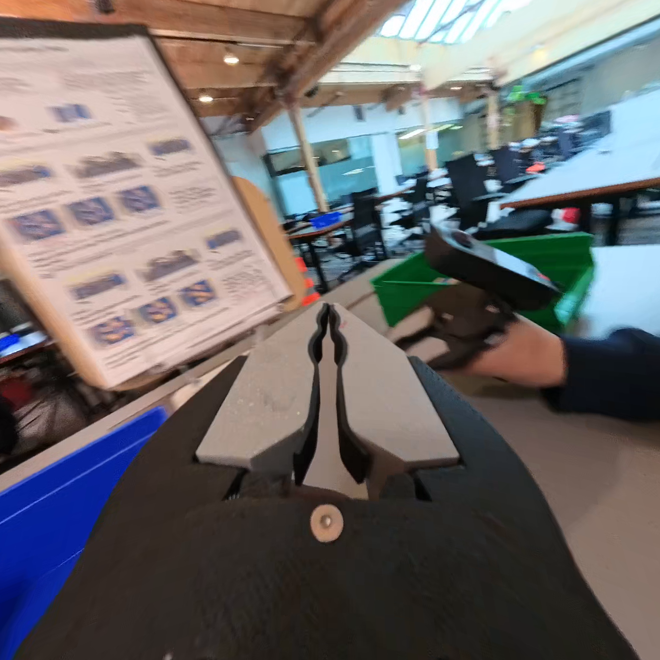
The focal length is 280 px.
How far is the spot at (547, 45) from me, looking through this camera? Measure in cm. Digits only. 476.7
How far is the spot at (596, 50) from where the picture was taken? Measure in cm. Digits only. 455.9
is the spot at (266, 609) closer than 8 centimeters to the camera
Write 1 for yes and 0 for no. 1
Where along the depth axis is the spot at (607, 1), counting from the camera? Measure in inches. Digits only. 164.6
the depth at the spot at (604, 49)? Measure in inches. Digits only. 177.5
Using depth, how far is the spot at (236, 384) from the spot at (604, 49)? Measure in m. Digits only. 7.793
